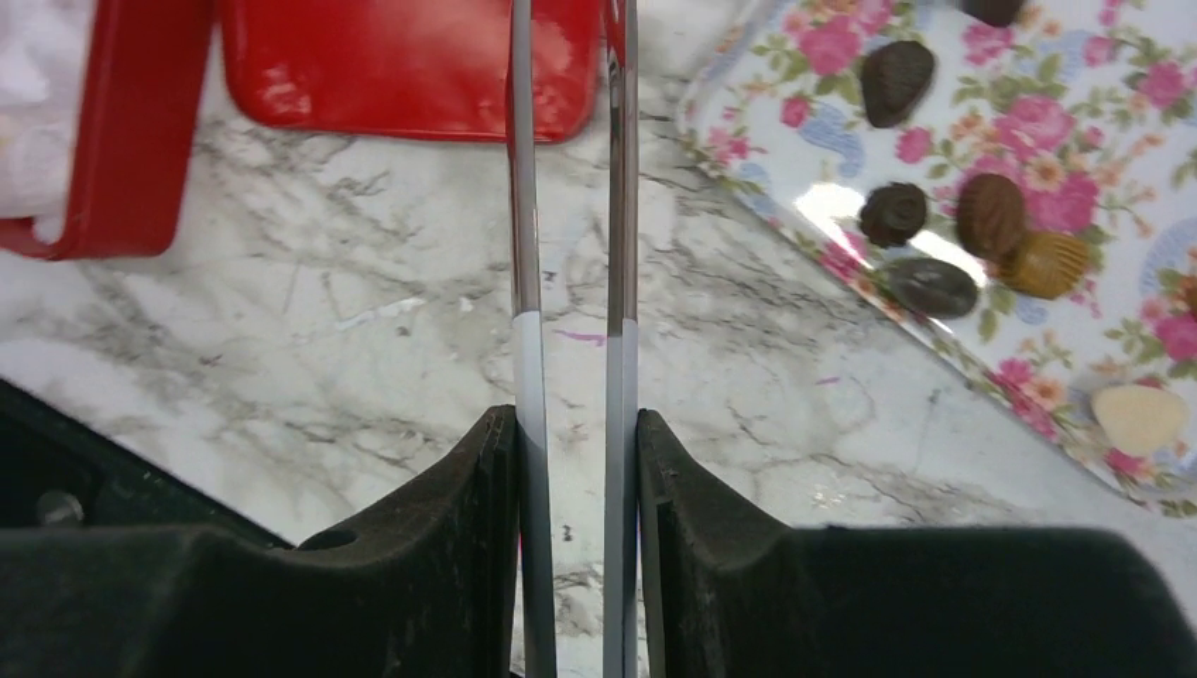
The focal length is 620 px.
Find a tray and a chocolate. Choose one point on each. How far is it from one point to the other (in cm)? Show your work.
Tray: at (1057, 105), depth ≈ 25.8 cm
Chocolate: at (899, 67), depth ≈ 25.3 cm
Difference in the image plane ≈ 7.2 cm
Depth difference = 25.8 - 25.3 = 0.5 cm
Distance = √(difference in the image plane² + depth difference²) = √(7.2² + 0.5²) = 7.2 cm
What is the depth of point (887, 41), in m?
0.263
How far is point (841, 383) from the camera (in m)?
0.295
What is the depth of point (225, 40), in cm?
29.7
